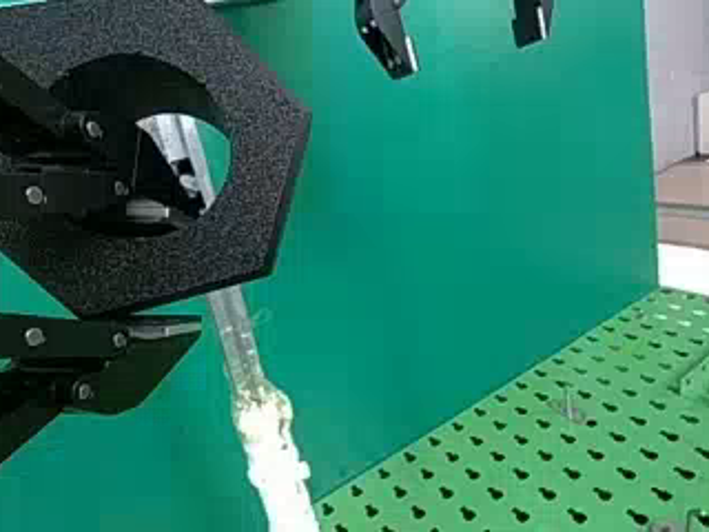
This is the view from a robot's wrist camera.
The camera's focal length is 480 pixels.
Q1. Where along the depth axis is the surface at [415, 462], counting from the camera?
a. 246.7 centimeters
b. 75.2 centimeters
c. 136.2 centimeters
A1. b.

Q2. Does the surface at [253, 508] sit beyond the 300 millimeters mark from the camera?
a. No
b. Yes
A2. b.

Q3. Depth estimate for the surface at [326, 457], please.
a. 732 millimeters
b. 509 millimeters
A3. a.

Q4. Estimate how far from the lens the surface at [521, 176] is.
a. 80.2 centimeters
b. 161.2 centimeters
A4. a.

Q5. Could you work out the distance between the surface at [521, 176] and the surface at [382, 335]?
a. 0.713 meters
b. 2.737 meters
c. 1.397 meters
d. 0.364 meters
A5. d.

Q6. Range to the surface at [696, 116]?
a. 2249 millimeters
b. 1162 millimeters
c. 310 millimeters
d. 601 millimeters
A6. a.

